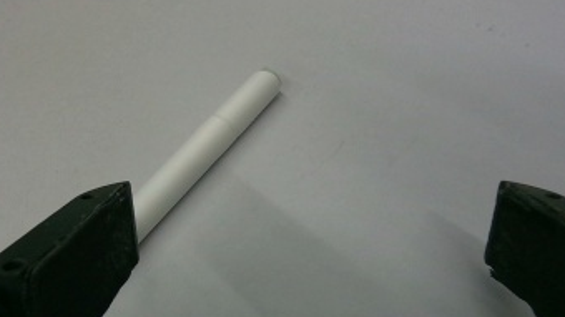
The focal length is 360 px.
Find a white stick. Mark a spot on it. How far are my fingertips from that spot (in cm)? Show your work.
Where the fingertips would meet: at (305, 188), depth ≈ 11.2 cm
White stick: at (210, 141), depth ≈ 13.6 cm
Ahead = object depth - fingertip depth = 13.6 - 11.2 = 2.4 cm
Right of the fingertips ≈ -3.4 cm
Down from the fingertips ≈ -1.6 cm
Distance = √(ahead² + right² + down²) = √(2.4² + (-3.4)² + (-1.6)²) = 4.5 cm
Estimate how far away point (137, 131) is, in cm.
15.2
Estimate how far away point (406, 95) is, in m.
0.137
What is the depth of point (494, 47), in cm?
14.1
